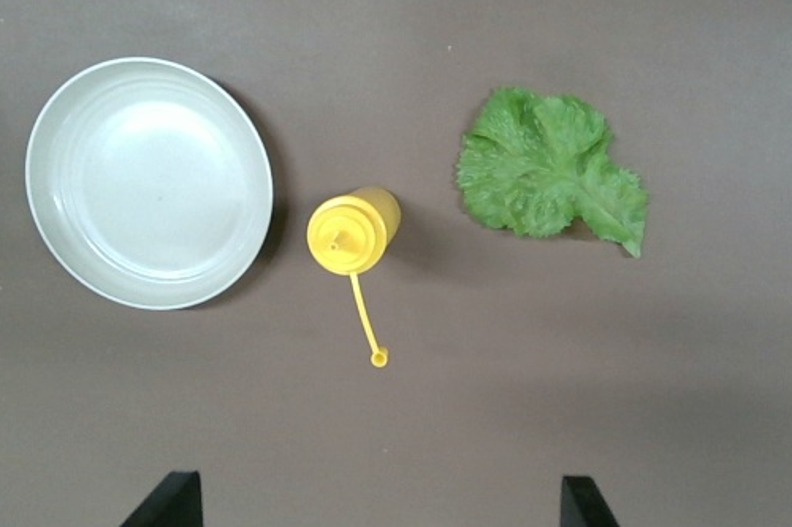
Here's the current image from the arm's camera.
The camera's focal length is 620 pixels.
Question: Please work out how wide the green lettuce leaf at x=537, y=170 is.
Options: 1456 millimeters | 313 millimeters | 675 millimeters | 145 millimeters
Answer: 145 millimeters

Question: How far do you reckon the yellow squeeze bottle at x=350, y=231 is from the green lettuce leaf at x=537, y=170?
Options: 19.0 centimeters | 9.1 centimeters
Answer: 19.0 centimeters

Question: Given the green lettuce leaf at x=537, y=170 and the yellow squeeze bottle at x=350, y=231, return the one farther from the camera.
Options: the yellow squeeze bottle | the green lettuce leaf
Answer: the green lettuce leaf

